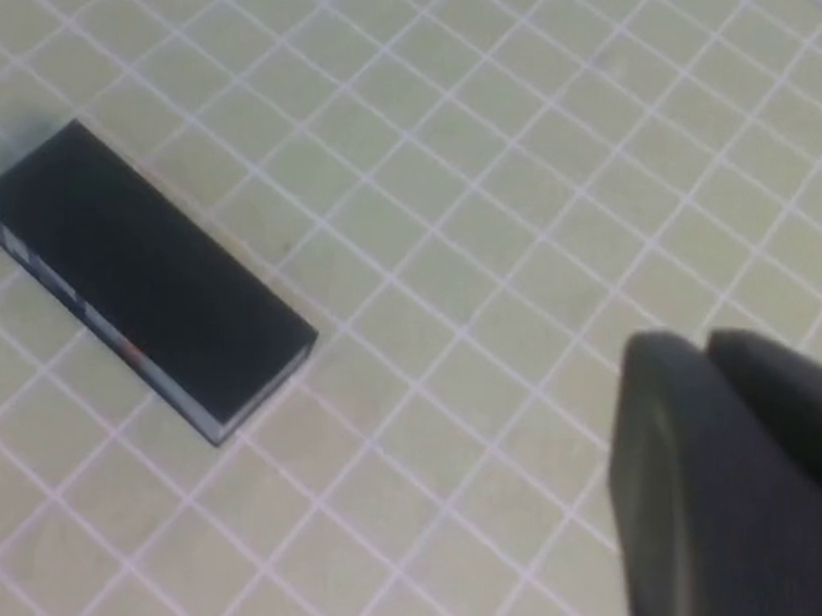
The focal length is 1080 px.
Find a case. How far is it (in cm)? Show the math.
Pixel: (145, 276)
Edge pixels: (19, 160), (270, 393)
Size in the image = √((270 - 19)² + (393 - 160)²) = 342 px
Physical size ≈ 17.3 cm
Depth = focal length × physical size / size in the image = 1080 × 17.3 / 342 = 54.6 cm
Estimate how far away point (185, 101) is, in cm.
63.0
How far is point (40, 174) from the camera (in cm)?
54.7
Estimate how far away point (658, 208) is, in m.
0.627
